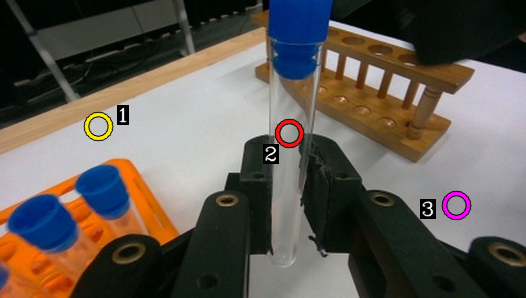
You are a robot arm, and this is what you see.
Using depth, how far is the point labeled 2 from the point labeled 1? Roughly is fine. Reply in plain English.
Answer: Around 13 in, point to point.
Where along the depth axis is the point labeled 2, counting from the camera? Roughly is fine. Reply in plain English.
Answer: Close to 3 in.
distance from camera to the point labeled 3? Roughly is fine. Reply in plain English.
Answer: The camera is 9 in from the point labeled 3.
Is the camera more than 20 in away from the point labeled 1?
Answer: No.
